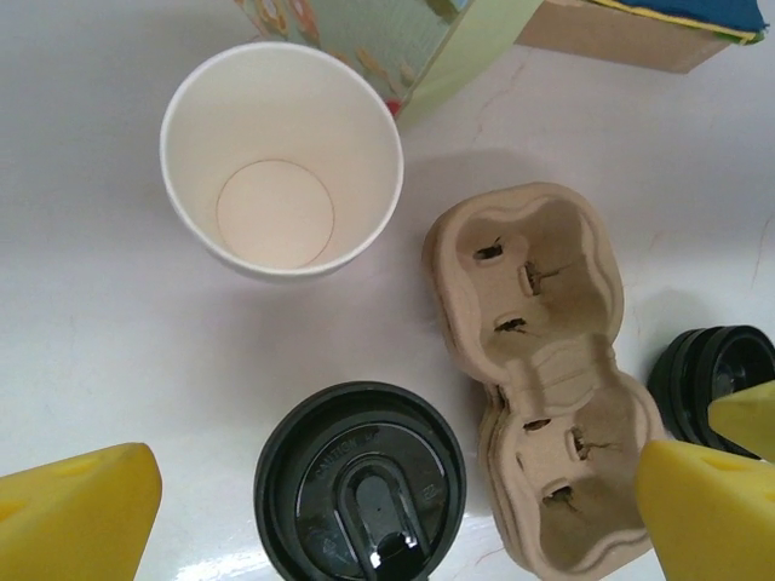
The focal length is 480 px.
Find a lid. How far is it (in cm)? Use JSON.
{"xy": [359, 490], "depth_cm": 18.0}
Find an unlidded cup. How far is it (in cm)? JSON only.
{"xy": [281, 154], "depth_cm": 25.1}
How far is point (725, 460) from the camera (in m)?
0.081
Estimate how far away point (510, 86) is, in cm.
34.4
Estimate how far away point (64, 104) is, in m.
0.261
